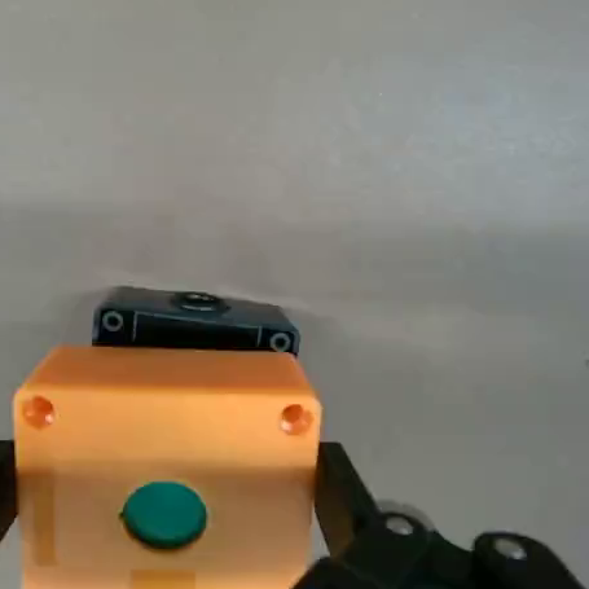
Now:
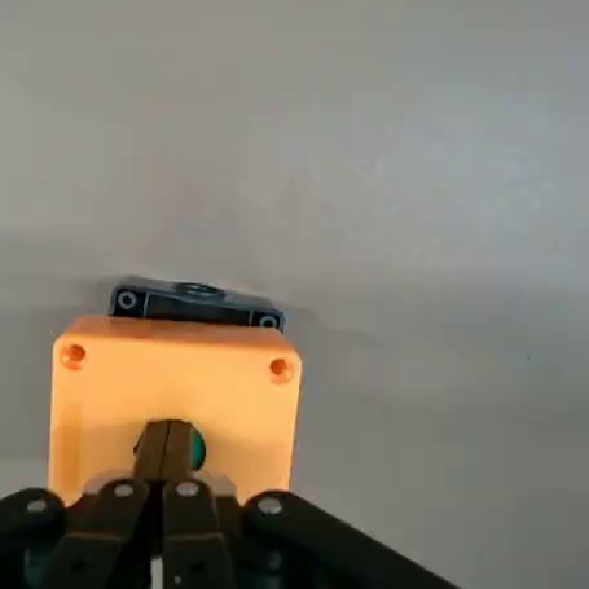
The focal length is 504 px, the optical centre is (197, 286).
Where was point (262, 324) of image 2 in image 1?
[272, 343]
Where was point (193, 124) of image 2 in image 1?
[184, 106]
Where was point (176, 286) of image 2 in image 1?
[172, 299]
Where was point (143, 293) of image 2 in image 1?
[130, 312]
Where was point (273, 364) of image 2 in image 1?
[286, 411]
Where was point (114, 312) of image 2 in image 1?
[98, 337]
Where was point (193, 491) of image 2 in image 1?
on the gripper
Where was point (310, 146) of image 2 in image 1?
[324, 126]
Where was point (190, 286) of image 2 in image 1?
[189, 297]
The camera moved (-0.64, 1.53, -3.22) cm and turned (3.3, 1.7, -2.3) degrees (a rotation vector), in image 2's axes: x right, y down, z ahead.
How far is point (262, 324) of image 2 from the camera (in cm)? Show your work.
Same point in image 1: (272, 343)
Lens distortion: small
Without the rotation = (272, 343) rotated by (-3.3, -1.7, 2.3) degrees = (254, 375)
Shift in y = 375 - 324 = 51 px
Pixels from centre = 375 - 286 = 89 px
Depth = (focal length × move down - pixels from centre × move ahead) / shift = (504 × 1.53 - 89 × (-3.22)) / 51 = (771.12 - (-286.58)) / 51 = 1057.7 / 51 = 20.7 cm
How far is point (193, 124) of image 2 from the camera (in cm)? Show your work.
Same point in image 1: (184, 106)
Lens distortion: small
Without the rotation = (184, 106) rotated by (-3.3, -1.7, 2.3) degrees = (176, 137)
Shift in x = 176 - 193 = -17 px
Pixels from centre = 176 - 197 = -21 px
Depth = (focal length × move right - pixels from centre × move ahead) / shift = (504 × (-0.64) - (-21) × (-3.22)) / (-17) = (-322.56 - 67.62) / (-17) = -390.18 / (-17) = 23.0 cm
